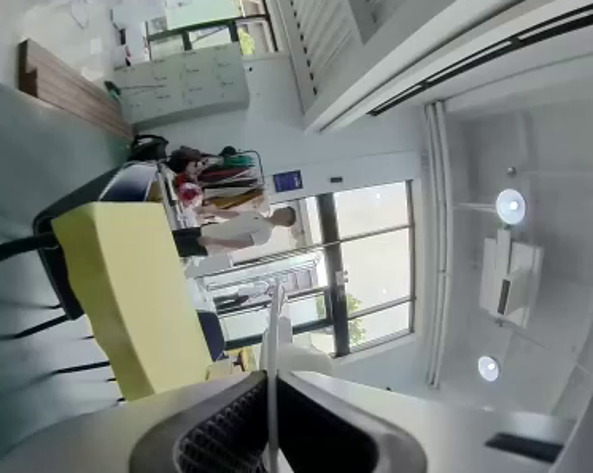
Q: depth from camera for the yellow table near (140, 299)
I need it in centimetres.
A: 65.1 centimetres.
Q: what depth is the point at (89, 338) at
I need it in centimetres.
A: 109.5 centimetres.
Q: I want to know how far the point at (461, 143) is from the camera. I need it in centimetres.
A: 393.8 centimetres.
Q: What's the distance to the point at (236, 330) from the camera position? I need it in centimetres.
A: 427.4 centimetres.
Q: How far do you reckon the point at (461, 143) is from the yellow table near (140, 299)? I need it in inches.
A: 204.1 inches.
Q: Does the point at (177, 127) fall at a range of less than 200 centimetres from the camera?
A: No.
